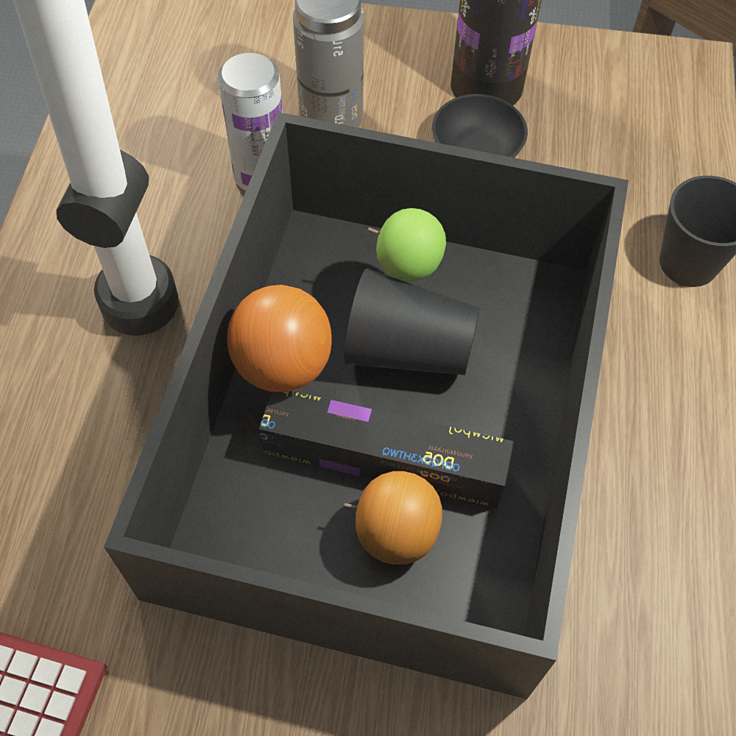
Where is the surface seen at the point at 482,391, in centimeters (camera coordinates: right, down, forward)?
(9.8, 2.0, 83.8)

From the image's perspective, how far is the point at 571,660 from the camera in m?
0.73

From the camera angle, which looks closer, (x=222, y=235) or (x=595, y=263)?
(x=595, y=263)

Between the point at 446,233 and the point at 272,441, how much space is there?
0.876 ft

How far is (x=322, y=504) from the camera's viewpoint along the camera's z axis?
0.79 m

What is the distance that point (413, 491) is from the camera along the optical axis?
0.72 m

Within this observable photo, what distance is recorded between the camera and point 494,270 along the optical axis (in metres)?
0.90

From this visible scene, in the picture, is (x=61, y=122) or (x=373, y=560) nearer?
(x=61, y=122)

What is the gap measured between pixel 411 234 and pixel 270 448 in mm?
206

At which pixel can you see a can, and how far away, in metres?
[249, 109], 0.843 metres

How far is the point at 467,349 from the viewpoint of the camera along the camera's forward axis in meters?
0.79

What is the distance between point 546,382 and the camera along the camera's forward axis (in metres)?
0.84

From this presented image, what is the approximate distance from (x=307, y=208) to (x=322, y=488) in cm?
28.2

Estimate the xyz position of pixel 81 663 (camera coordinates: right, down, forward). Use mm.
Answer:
(-208, 214, 710)

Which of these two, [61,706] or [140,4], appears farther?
[140,4]

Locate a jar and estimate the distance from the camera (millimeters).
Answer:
(330, 59), 886 millimeters

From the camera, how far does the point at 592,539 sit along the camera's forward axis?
0.78 m

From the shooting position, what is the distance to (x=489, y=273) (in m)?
0.90

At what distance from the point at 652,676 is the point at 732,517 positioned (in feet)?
0.49
